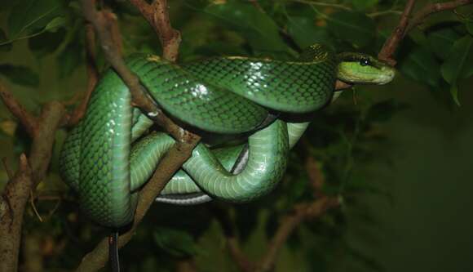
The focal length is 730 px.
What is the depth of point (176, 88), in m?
0.530
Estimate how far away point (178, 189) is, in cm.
62.8
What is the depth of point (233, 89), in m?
0.558
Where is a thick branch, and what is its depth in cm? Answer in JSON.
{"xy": [143, 202], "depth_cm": 56.7}
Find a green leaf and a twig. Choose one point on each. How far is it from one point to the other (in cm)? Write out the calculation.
Green leaf: pixel (352, 28), depth ≈ 65.3 cm
Twig: pixel (90, 75), depth ≈ 74.1 cm
Offset across the image ≈ 25.4 cm
Depth offset = 74.1 − 65.3 = 8.8 cm
Straight-line distance = √(offset across the image² + depth offset²) = √(25.4² + 8.8²) = 26.9 cm
